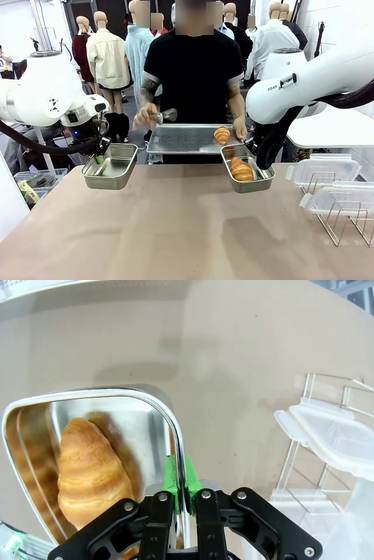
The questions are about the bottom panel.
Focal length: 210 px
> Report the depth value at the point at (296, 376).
The point at (296, 376) sits about 0.291 meters away.
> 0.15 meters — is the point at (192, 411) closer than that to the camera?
no
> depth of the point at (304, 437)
It's about 0.195 meters away.
